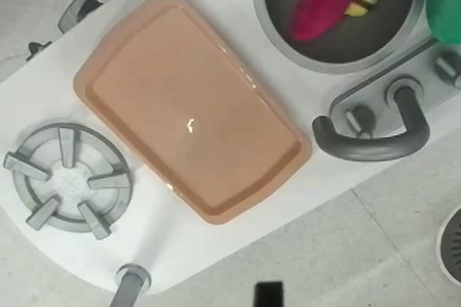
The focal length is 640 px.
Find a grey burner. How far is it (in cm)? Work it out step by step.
Location: (70, 170)
Opposite edges: (6, 169), (131, 188)
Apparent span = √((131 - 6)² + (188 - 169)²) = 126 px
True span ≈ 13.6 cm
Depth = focal length · true span / apparent span = 640 · 13.6 / 126 = 69.1 cm
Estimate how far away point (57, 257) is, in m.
0.79
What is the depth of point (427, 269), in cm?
130.7
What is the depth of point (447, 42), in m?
0.59
